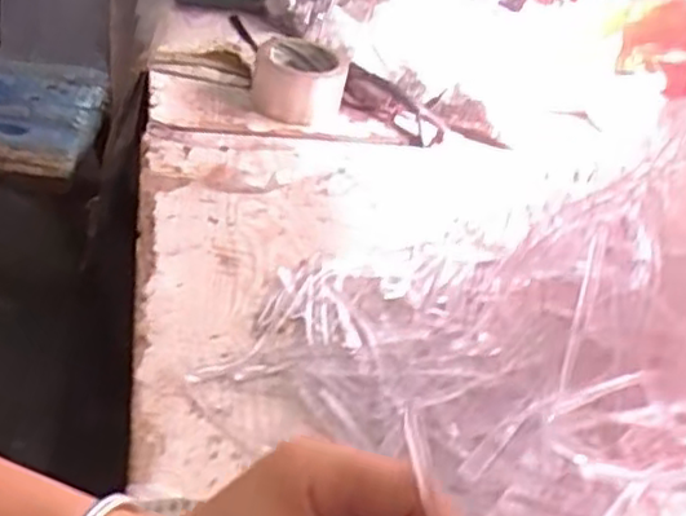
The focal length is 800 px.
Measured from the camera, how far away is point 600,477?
1.600ft

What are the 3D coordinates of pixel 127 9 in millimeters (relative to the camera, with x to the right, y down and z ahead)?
(-424, -488, 1524)

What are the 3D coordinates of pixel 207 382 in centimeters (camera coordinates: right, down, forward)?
(-9.6, 8.7, 56.9)

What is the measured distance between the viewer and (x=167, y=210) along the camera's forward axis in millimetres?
709

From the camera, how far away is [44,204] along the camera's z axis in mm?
1777

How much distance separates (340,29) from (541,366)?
57.8cm

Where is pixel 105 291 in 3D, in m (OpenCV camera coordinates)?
(-0.557, 0.079, 1.859)

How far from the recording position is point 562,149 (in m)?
1.066

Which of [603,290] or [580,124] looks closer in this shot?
[603,290]

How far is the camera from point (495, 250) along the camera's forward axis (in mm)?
641

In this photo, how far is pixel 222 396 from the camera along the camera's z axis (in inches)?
22.29

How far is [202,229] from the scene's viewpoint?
708 mm

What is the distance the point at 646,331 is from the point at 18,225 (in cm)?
156.4

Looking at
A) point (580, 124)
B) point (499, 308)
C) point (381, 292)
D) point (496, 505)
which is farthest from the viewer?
point (580, 124)

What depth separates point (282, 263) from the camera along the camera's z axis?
2.280 ft

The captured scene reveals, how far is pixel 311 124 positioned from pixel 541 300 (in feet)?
1.336

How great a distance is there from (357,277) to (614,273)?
0.230 m

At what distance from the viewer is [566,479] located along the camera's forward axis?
49.3cm

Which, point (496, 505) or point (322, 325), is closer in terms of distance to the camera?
point (496, 505)

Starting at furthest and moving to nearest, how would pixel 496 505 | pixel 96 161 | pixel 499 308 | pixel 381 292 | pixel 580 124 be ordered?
pixel 96 161, pixel 580 124, pixel 381 292, pixel 499 308, pixel 496 505

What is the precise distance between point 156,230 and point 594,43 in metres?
0.735

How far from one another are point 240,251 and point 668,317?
1.115 ft

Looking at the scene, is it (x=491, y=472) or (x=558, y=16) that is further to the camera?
(x=558, y=16)
